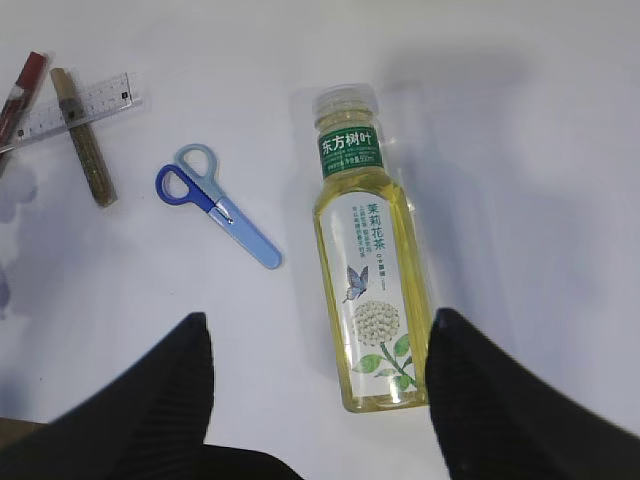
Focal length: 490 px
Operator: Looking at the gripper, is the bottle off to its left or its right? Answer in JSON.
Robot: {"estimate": "right"}
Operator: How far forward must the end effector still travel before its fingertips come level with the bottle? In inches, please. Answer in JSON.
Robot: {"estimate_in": 5.7}
